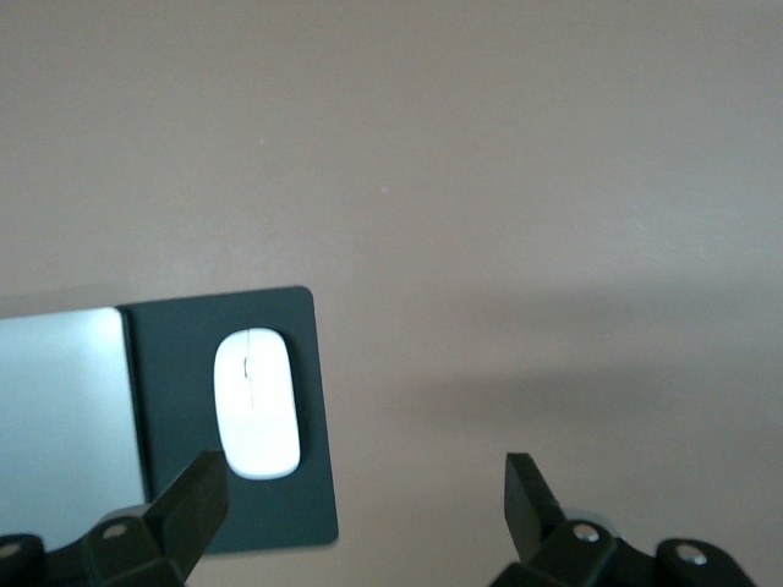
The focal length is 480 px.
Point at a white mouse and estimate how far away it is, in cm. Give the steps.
Position in the image: (253, 385)
Endpoints: (246, 331), (264, 479)
Size in pixels = √((264 - 246)² + (479 - 331)²) = 149 px
True size ≈ 11.4 cm
Distance = focal length × true size / size in pixels = 480 × 11.4 / 149 = 36.7 cm
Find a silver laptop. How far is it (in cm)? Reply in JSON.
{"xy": [69, 446], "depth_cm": 36.1}
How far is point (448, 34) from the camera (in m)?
0.361
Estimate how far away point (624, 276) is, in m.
0.363
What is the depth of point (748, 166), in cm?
36.1
